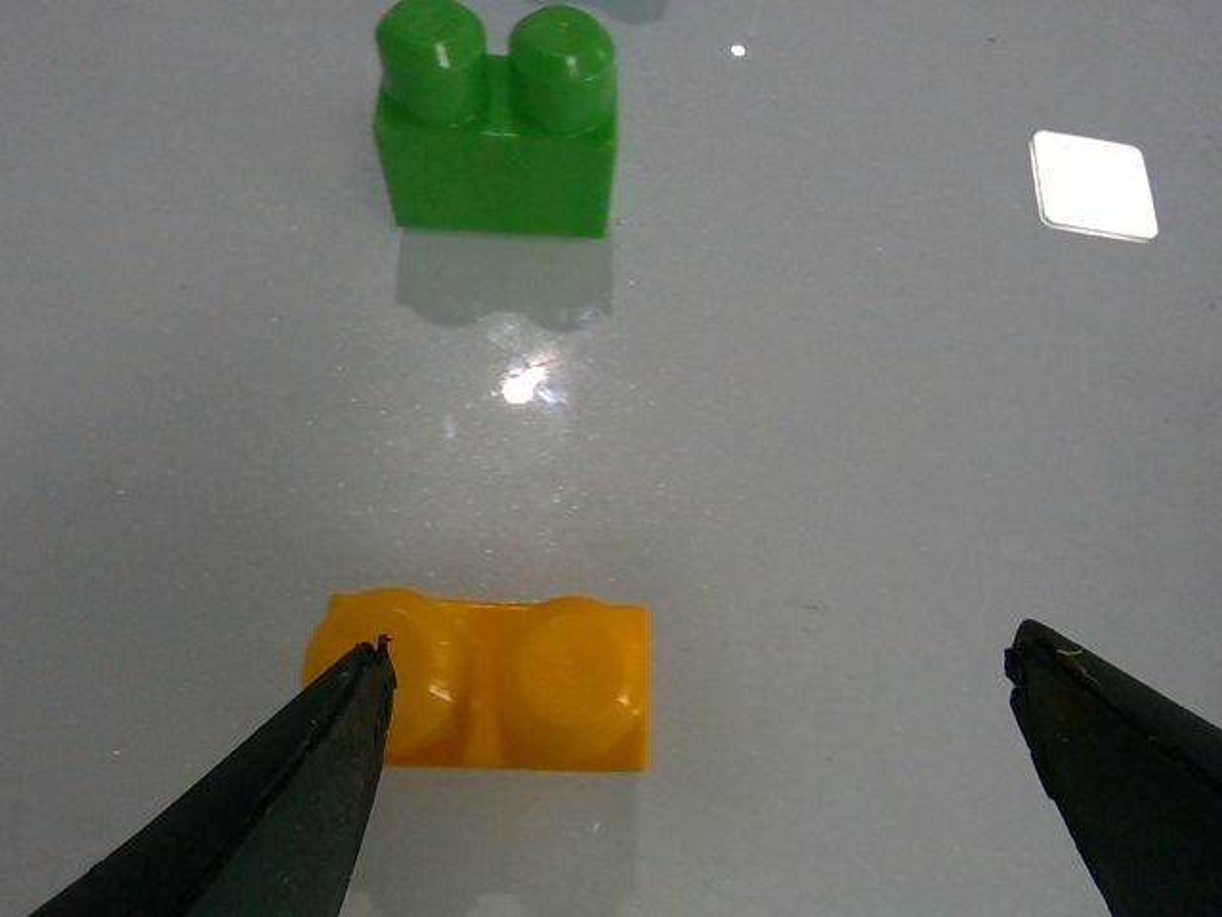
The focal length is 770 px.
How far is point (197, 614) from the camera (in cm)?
18.5
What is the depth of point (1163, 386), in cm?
24.0
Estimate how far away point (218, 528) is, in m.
0.193
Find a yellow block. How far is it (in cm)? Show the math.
Pixel: (487, 681)
Edge pixels: (473, 769), (478, 602)
Size in pixels = sqrt((478 - 473)^2 + (769 - 602)^2) = 167 px
True size: about 2.9 cm
Depth = focal length * true size / size in pixels = 770 * 2.9 / 167 = 13.4 cm
